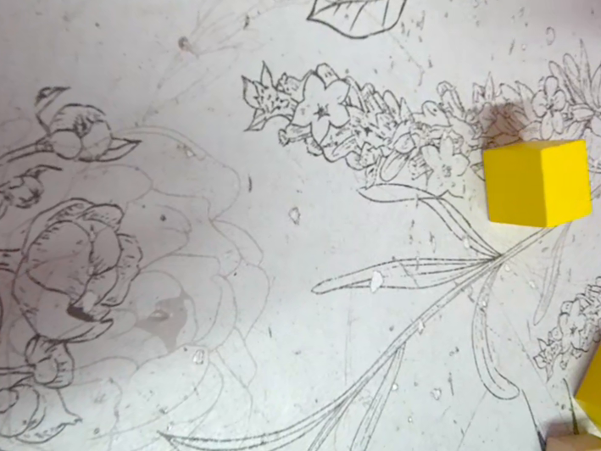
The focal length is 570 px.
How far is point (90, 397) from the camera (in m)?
0.140
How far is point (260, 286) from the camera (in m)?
0.164
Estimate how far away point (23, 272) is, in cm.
13.2
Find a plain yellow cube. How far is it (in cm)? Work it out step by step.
Location: (538, 180)
Endpoints: (486, 189), (589, 180)
Span in pixels = sqrt((589 - 486)^2 + (189 - 180)^2) = 103 px
Physical span: about 3.4 cm
Distance = focal length * physical span / span in pixels = 570 * 3.4 / 103 = 18.8 cm
